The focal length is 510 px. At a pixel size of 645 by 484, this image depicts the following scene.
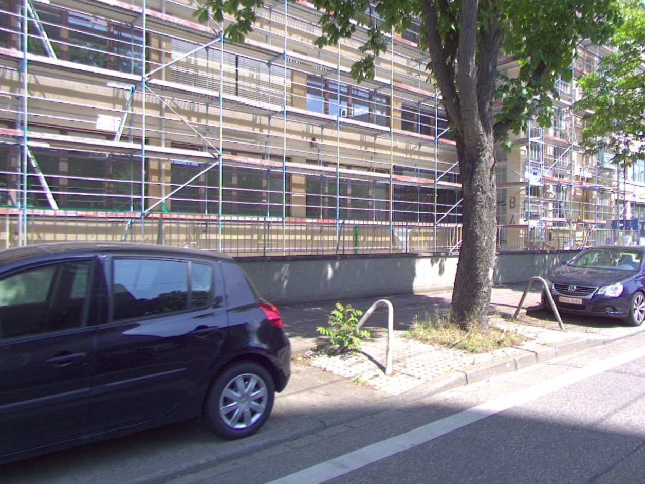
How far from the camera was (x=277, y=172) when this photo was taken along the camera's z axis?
22.6 metres

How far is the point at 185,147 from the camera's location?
1858cm

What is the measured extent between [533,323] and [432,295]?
354 centimetres

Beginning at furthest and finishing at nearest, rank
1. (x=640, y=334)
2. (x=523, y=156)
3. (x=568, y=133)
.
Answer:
(x=568, y=133), (x=523, y=156), (x=640, y=334)

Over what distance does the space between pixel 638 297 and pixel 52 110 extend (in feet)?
52.3

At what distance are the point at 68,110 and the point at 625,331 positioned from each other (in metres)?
15.8

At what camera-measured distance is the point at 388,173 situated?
25.0 meters

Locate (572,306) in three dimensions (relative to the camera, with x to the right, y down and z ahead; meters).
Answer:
(4.68, 1.15, 9.35)

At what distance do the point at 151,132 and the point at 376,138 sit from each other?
10609 mm

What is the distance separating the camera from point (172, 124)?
17873 mm

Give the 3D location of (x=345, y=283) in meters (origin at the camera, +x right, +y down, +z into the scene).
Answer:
(0.50, 0.84, 10.95)

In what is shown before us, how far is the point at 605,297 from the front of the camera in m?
8.90

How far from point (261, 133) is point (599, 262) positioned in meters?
13.2

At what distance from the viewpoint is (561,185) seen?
1070 inches

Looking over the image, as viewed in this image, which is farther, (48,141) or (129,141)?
(129,141)

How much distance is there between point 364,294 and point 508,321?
3507 millimetres

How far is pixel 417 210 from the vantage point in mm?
25607

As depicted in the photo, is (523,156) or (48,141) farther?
(523,156)

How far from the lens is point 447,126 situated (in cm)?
767

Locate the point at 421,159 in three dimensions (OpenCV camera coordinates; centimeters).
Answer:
(507, -405, 2581)

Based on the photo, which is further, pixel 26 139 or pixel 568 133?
pixel 568 133

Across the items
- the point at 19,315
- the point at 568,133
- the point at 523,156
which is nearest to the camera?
the point at 19,315

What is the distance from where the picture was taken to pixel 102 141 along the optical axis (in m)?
15.1
